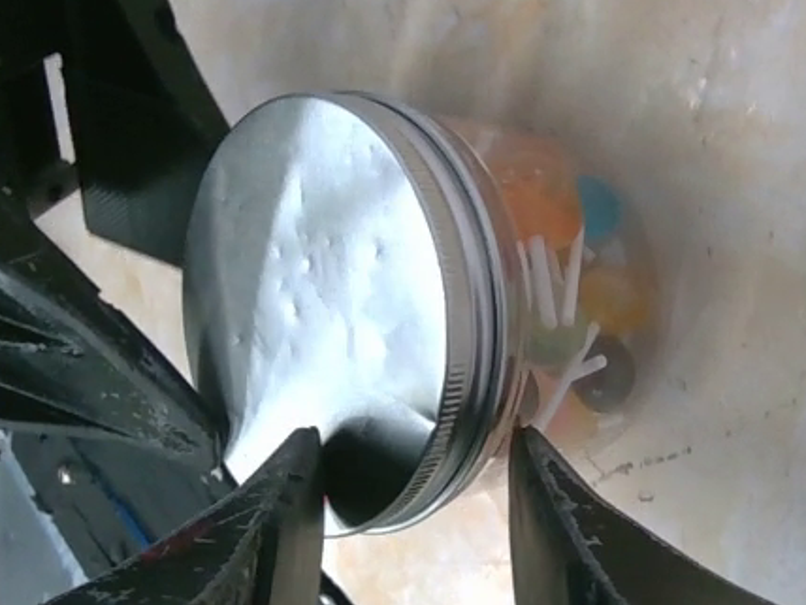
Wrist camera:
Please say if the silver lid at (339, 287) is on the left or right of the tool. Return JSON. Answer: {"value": "left"}
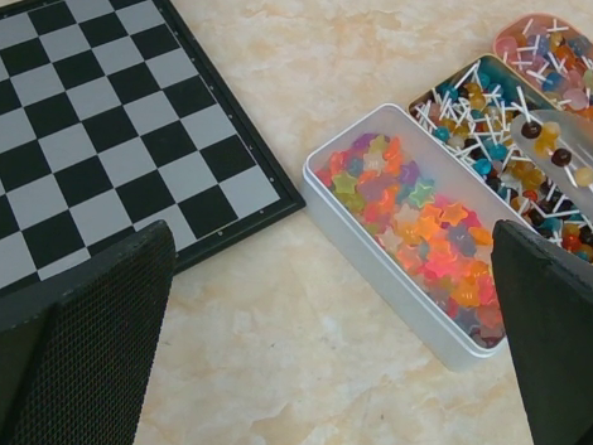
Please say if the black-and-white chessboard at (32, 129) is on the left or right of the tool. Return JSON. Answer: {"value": "left"}
